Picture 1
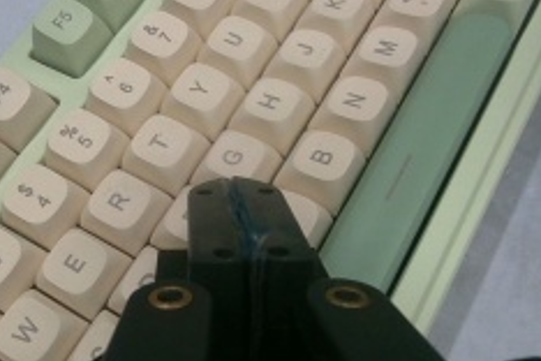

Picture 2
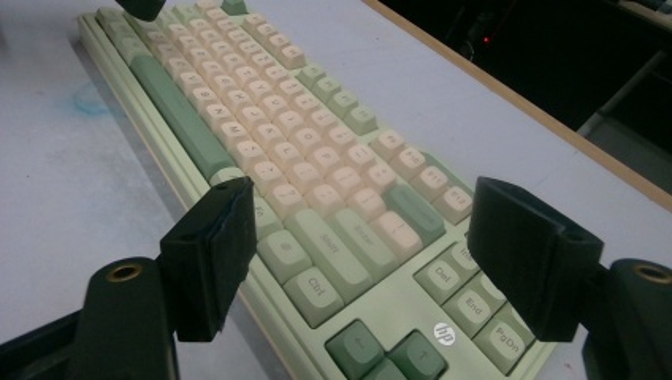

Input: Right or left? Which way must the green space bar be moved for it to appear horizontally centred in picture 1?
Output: left
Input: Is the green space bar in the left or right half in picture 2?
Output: left
